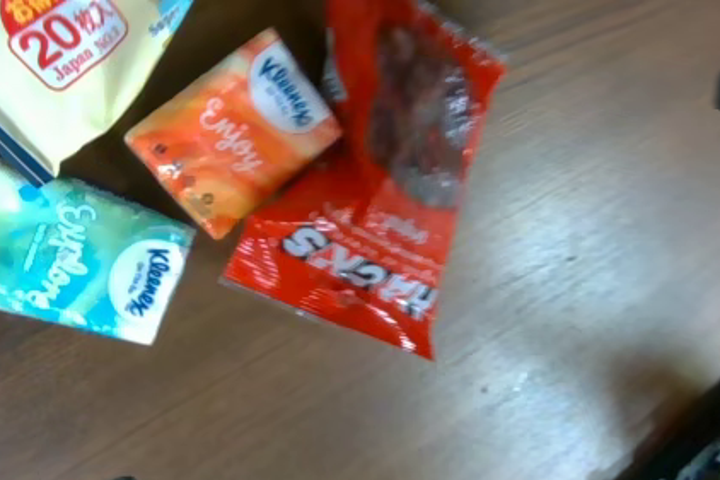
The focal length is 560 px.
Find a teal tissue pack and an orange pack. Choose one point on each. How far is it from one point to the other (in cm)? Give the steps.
Teal tissue pack: pixel (67, 257), depth ~ 20.9 cm
Orange pack: pixel (238, 134), depth ~ 22.8 cm
Offset in the image plane ~ 7.9 cm
Depth offset = 22.8 - 20.9 = 1.9 cm
Total distance = sqrt(offset in the image plane**2 + depth offset**2) = sqrt(7.9**2 + 1.9**2) = 8.1 cm
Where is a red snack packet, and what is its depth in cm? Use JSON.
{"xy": [343, 246], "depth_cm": 24.1}
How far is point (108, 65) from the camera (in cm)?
20.5
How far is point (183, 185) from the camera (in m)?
0.223
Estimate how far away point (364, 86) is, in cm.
23.9
